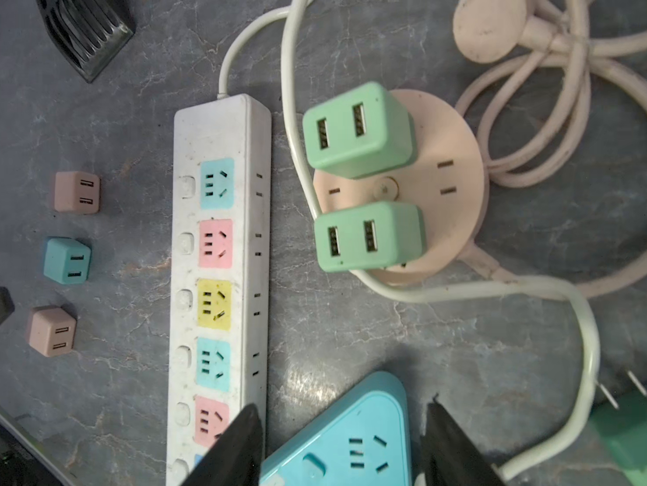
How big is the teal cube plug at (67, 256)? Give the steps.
Physical span ≈ 4.9 cm
Edges: (63, 284), (70, 237)
Apparent span = √((70 − 63)² + (284 − 237)²) = 48 px
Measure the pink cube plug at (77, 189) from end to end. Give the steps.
Physical span ≈ 4.3 cm
Edges: (76, 213), (78, 171)
Apparent span = √((78 − 76)² + (213 − 171)²) = 42 px
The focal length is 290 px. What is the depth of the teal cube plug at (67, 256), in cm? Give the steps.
Distance = focal length × physical span / apparent span = 290 × 4.9 / 48 = 29.6 cm
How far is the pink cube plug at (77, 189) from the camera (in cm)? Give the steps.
Distance = focal length × physical span / apparent span = 290 × 4.3 / 42 = 29.7 cm
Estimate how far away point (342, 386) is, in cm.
21.3
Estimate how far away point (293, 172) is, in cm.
23.2
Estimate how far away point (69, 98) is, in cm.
35.9
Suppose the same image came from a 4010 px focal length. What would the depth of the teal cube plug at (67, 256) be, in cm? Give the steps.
Distance = focal length × physical span / apparent span = 4010 × 4.9 / 48 = 409.4 cm
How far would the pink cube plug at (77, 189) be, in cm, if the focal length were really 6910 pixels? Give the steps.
Distance = focal length × physical span / apparent span = 6910 × 4.3 / 42 = 707.5 cm
